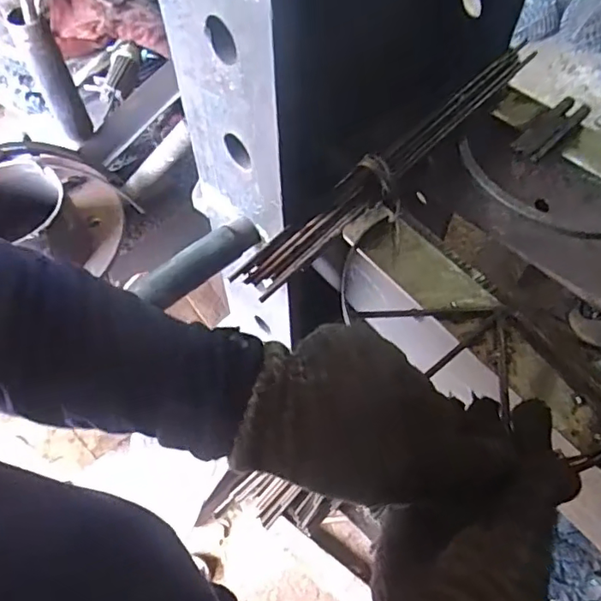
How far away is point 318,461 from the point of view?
0.966 ft

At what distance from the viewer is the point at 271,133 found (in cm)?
38.4

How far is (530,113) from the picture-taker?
522 mm

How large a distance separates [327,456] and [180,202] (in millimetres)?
515

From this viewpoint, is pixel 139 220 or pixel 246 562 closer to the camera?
pixel 139 220

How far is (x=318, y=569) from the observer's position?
1.156m

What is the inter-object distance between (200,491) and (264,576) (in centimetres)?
24.1

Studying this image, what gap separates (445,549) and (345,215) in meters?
0.263

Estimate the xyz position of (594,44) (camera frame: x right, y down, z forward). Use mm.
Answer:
(1087, -944, 1985)

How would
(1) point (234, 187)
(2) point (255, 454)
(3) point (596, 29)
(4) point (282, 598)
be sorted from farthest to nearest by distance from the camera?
(3) point (596, 29)
(4) point (282, 598)
(1) point (234, 187)
(2) point (255, 454)

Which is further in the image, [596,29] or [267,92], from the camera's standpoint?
[596,29]

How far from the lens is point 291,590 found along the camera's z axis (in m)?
1.147

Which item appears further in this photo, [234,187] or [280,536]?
[280,536]

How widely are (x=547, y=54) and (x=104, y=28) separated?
75.00 inches

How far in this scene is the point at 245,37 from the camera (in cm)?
32.8

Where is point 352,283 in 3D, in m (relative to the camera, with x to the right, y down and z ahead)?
(0.054, -0.018, 0.564)

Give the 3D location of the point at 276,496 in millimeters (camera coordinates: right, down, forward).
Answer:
(-38, 307, 841)

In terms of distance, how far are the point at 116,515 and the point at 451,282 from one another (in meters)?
0.288

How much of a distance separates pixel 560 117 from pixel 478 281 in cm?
21.2

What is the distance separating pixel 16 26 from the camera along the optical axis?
565 millimetres

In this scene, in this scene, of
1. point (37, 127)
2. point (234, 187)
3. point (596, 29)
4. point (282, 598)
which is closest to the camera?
point (234, 187)

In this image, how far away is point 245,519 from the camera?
1217mm

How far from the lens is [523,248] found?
648mm
